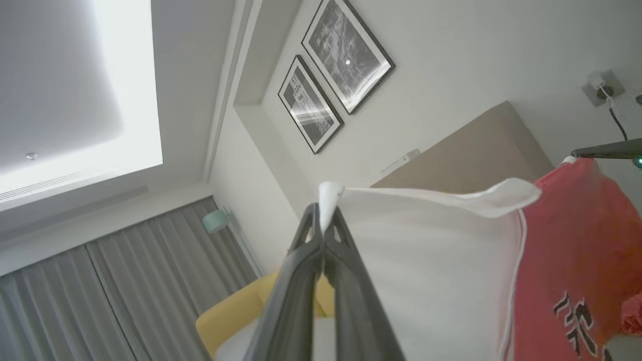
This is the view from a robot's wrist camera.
[request] Is the white ceiling @ x=60, y=75 in front of the round mint-green wall lamp @ x=216, y=220, as seen from the camera?
[reply] yep
[request] Checking: how far is the surface at x=106, y=323 from my camera right now in meters?
[reply] 2.49 meters
[request] The surface at x=224, y=103 vs the surface at x=404, y=45: is the first one nearer the camera?
[reply] nope
[request] Judging by depth only, is the surface at x=152, y=92 nearer to the viewer than the surface at x=154, y=170?
[reply] yep
[request] What's the distance from my viewpoint to the surface at x=213, y=240 in meters?
[reply] 3.34 meters
[request] Tell me how far into the scene the surface at x=226, y=129 sits, measured from the camera. [meters]
[reply] 2.40 meters
